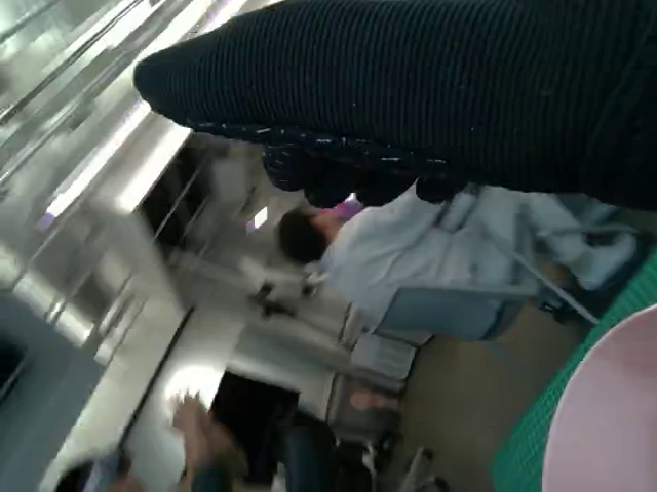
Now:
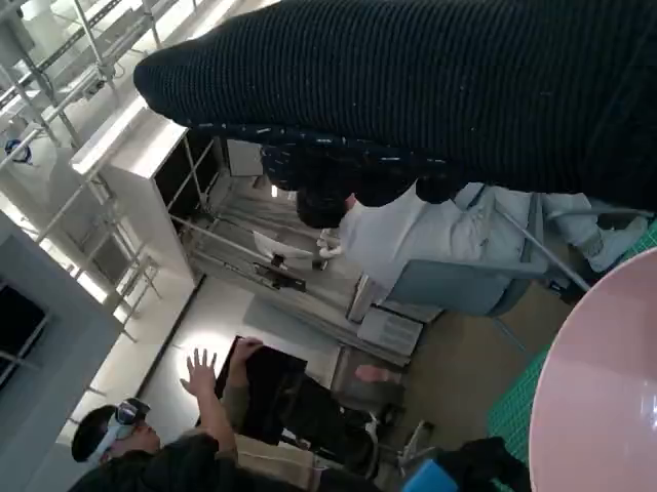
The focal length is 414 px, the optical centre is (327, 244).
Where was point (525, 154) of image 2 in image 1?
on the gripper
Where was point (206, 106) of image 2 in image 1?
on the gripper
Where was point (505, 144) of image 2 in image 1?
on the gripper
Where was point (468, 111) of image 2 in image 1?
on the gripper
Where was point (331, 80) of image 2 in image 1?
moved
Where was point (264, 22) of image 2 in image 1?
on the gripper
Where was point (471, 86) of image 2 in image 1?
on the gripper
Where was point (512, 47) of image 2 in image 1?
on the gripper
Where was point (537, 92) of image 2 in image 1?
on the gripper
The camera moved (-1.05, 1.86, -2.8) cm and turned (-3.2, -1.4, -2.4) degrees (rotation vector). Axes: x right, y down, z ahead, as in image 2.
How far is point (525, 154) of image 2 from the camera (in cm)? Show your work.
In image 1: it moves with the camera, so can't triangulate
Depth: about 6.7 cm
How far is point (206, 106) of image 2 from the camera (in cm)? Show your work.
In image 1: it moves with the camera, so can't triangulate
Depth: about 8.2 cm
